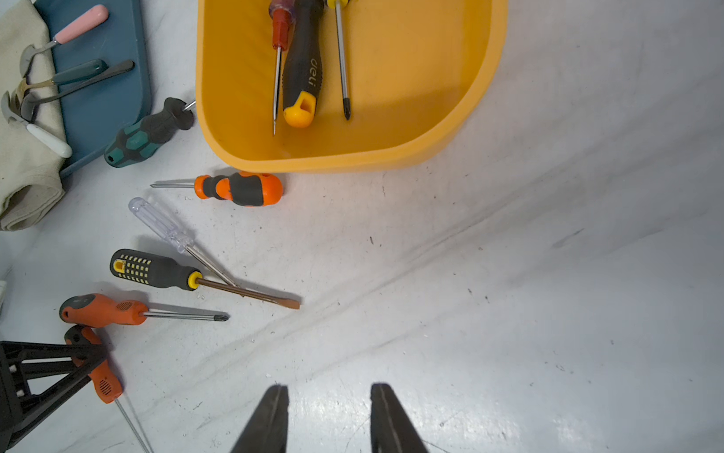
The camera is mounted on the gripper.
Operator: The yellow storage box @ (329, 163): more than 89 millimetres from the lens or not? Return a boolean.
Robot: true
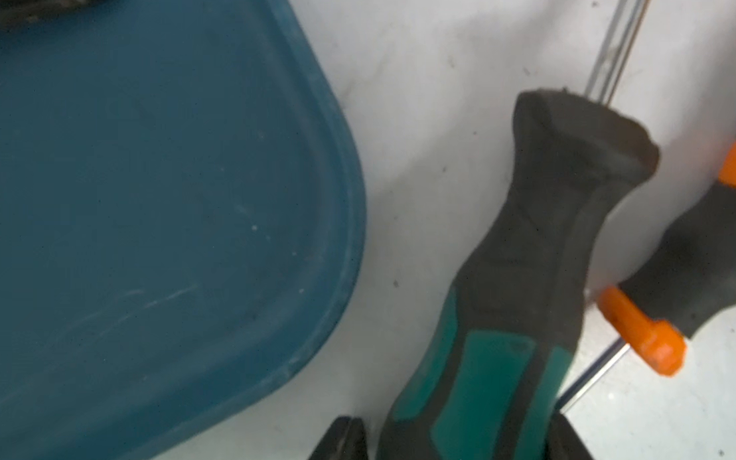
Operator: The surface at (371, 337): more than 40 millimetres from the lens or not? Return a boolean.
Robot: true
